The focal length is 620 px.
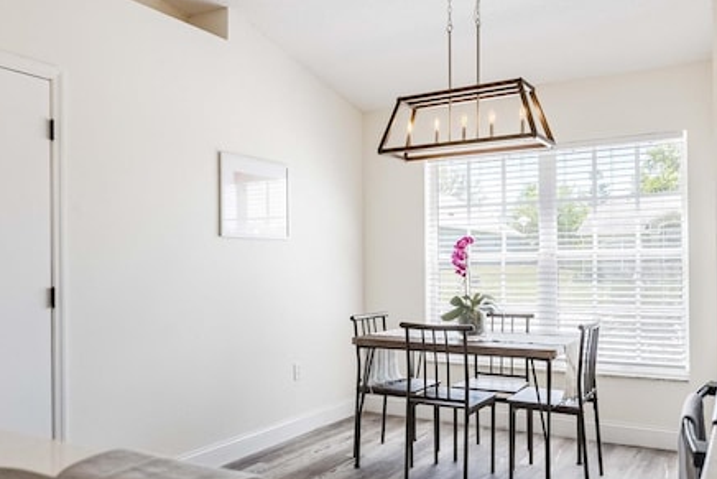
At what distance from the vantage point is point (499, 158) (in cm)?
457

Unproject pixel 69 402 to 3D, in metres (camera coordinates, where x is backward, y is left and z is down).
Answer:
(-2.94, 1.34, 0.76)

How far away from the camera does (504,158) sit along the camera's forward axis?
14.9 feet

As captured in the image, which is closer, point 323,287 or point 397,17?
point 397,17

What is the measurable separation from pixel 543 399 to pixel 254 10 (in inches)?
112

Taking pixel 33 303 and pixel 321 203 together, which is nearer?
pixel 33 303

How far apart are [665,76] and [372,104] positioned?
215cm

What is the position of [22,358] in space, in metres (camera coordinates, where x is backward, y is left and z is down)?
(-2.77, 1.46, 0.52)

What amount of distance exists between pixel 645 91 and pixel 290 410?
125 inches

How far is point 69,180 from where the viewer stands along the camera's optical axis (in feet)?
9.84

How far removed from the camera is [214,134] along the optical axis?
12.4 feet

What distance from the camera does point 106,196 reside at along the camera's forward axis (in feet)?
10.4

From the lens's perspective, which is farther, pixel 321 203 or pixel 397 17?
pixel 321 203

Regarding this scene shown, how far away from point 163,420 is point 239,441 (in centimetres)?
59

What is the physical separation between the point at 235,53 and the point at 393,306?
87.2 inches

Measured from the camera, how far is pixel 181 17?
3953 mm

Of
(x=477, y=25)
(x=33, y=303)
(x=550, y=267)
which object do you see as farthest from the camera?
(x=550, y=267)

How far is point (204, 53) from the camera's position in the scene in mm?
3745

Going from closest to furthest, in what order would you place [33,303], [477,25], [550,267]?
[33,303]
[477,25]
[550,267]

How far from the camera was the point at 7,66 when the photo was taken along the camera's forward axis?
2791 mm

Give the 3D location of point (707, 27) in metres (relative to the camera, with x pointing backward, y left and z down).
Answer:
(-3.51, -1.99, -1.20)

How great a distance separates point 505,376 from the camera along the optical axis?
4137mm

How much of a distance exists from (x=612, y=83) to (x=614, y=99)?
0.11m
